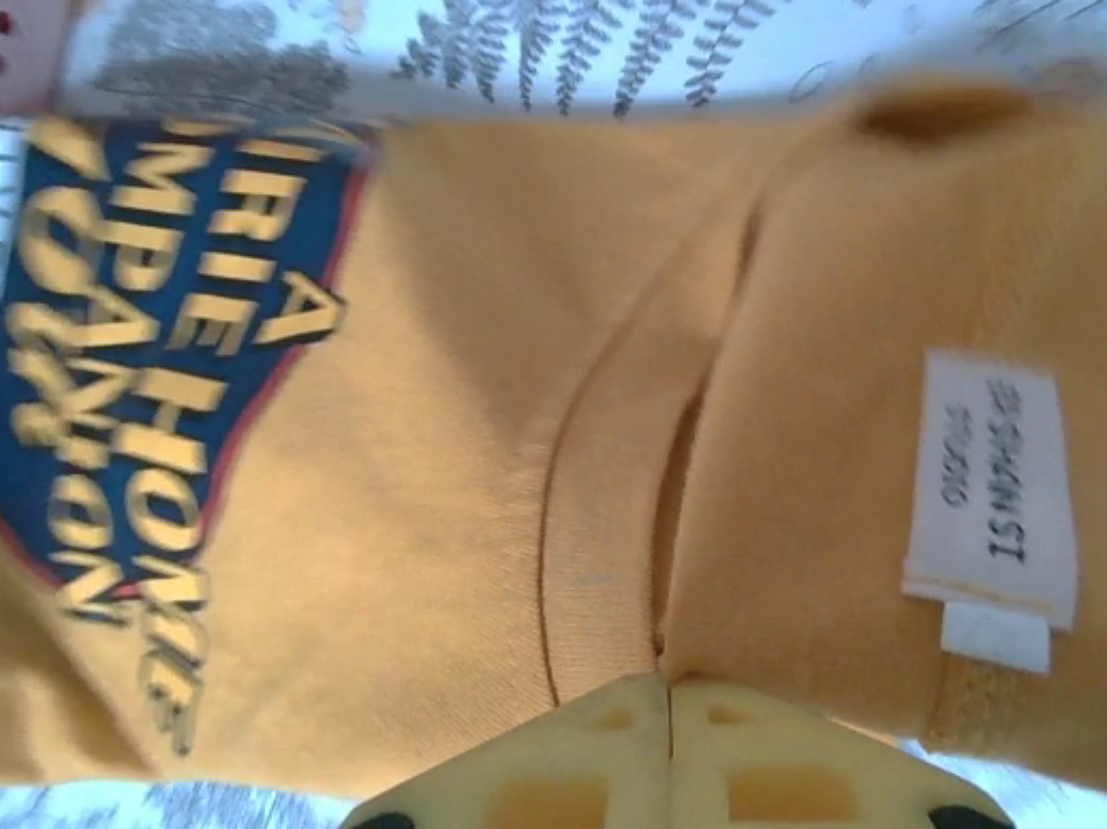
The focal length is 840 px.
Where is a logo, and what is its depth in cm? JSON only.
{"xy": [178, 248], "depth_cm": 19.4}
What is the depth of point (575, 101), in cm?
22.4
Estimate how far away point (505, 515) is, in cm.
14.9
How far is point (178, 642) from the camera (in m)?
0.184
